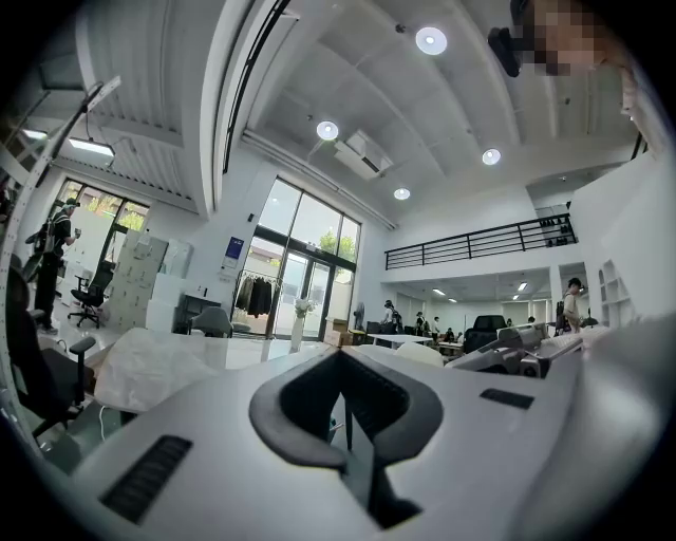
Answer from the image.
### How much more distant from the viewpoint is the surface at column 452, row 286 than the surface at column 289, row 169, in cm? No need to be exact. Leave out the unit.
77

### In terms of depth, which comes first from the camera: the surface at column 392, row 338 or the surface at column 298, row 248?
surface at column 392, row 338

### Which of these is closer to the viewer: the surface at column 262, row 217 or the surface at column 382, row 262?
surface at column 262, row 217

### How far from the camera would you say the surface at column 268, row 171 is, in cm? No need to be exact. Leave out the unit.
389

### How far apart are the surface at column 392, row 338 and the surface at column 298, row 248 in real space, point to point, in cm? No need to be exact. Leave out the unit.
341

